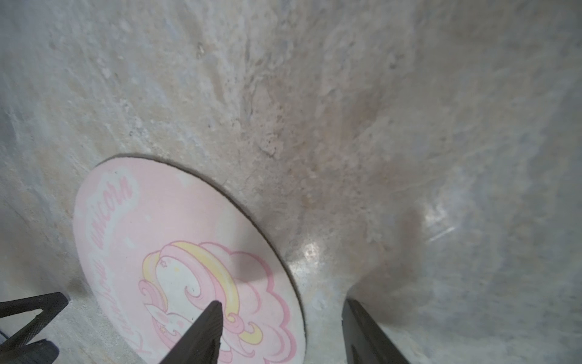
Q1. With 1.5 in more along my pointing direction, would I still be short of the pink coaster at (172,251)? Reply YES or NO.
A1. NO

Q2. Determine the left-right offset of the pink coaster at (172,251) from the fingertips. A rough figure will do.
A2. 0.06 m left

